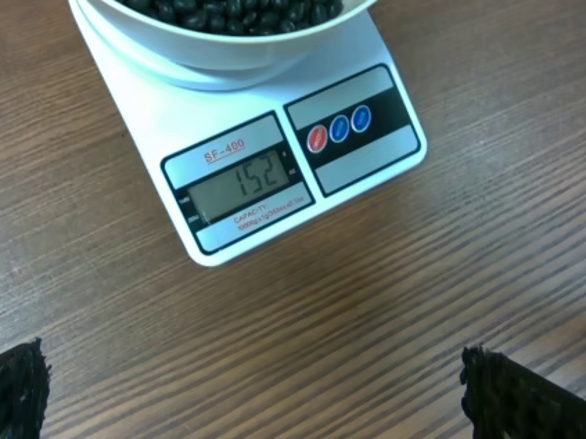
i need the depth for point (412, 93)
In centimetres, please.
28.8

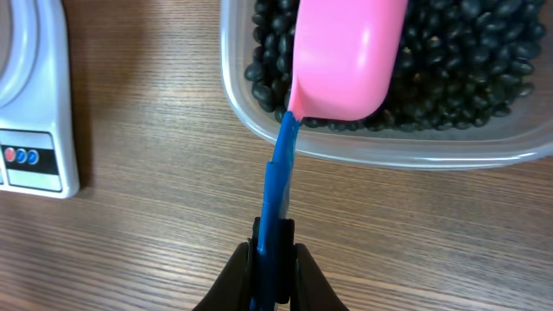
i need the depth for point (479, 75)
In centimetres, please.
14.0

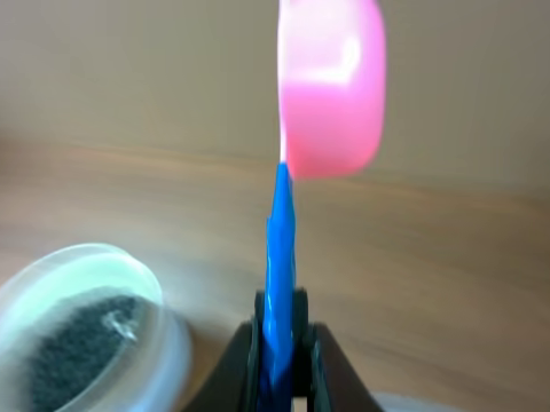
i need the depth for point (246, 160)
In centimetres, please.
59.3

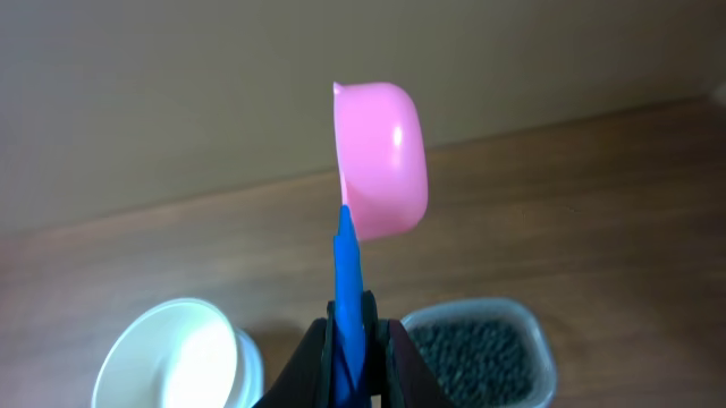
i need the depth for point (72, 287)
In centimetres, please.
61.8

